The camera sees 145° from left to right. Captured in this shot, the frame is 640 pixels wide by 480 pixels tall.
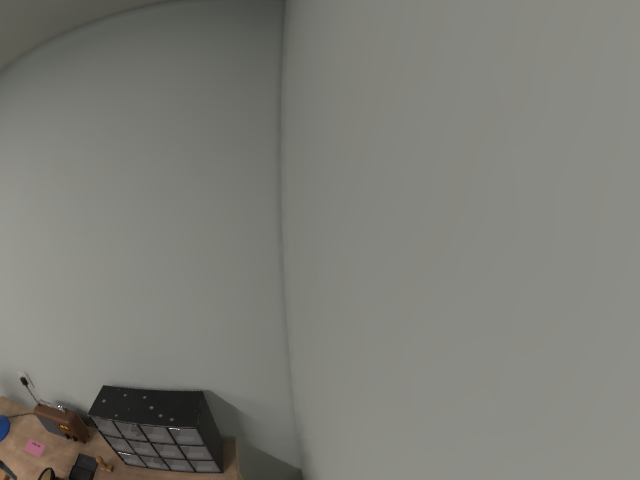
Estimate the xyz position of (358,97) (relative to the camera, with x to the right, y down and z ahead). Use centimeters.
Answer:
(2.8, -10.5, 16.6)

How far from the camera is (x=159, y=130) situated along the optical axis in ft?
1.698

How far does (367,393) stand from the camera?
0.180 metres

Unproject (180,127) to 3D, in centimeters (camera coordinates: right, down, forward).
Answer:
(-35.4, -28.6, 53.3)

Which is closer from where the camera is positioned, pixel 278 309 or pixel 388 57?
pixel 388 57

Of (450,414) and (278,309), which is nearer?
(450,414)

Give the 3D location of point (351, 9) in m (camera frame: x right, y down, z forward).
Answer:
(0.027, -0.196, 0.151)

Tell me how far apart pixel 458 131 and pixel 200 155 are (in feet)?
2.034

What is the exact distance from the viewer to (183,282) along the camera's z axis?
2.005ft

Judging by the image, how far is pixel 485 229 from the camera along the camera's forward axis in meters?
0.077

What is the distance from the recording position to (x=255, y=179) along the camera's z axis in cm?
61.4

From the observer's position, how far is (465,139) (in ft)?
0.264

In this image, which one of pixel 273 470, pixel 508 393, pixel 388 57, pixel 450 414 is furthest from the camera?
pixel 273 470

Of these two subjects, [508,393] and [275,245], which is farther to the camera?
[275,245]

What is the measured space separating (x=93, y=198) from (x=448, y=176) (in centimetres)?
78.9

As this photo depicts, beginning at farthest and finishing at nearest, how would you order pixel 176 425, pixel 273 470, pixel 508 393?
1. pixel 273 470
2. pixel 176 425
3. pixel 508 393

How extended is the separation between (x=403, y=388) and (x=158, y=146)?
0.692m

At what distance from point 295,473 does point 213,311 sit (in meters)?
1.039

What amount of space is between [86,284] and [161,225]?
0.338 m

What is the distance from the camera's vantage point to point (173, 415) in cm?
52.7

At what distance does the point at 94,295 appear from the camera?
535mm

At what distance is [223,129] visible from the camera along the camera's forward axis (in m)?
0.565

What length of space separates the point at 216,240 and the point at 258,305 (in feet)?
0.705
